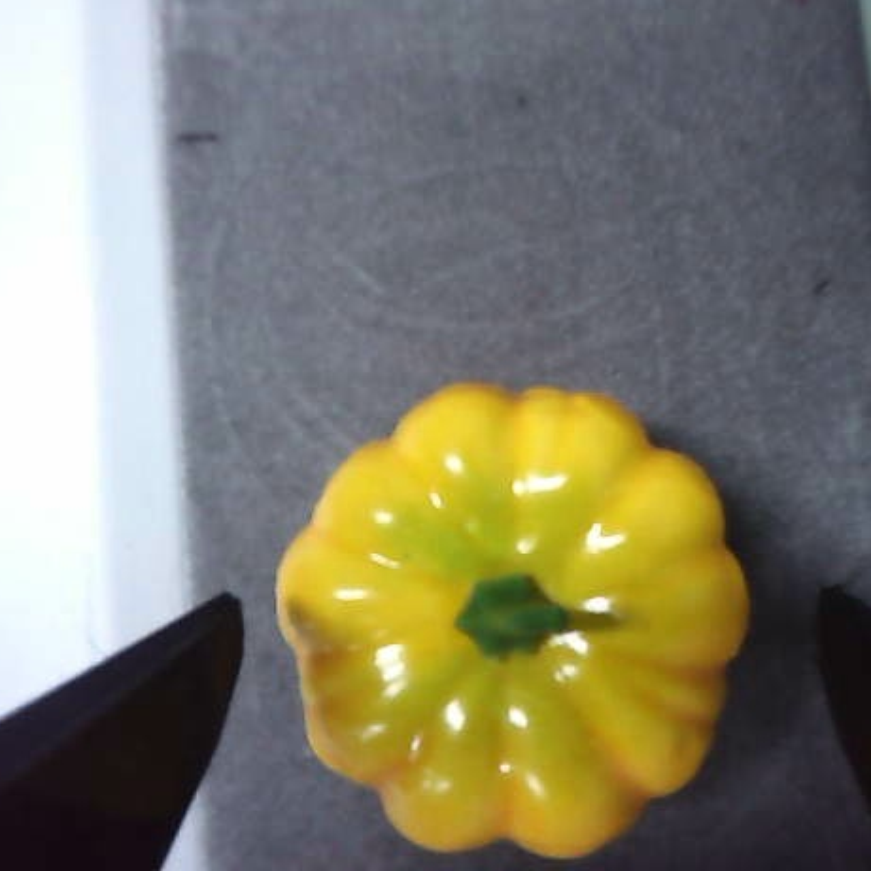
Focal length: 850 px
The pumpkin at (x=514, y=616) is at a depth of 0.13 metres.
